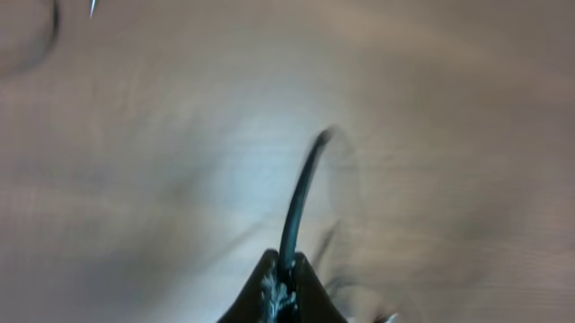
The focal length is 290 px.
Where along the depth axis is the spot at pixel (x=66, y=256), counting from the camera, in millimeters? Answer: 344 millimeters
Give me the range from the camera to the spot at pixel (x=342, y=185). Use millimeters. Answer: 453 millimeters
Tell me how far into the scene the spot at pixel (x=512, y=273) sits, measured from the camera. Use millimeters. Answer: 522 millimeters
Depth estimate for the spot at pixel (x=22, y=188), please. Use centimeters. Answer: 34.1 centimeters
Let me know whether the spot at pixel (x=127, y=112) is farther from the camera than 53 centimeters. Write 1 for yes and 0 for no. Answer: 0
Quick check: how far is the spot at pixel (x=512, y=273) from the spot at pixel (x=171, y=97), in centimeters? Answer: 64.9 centimeters
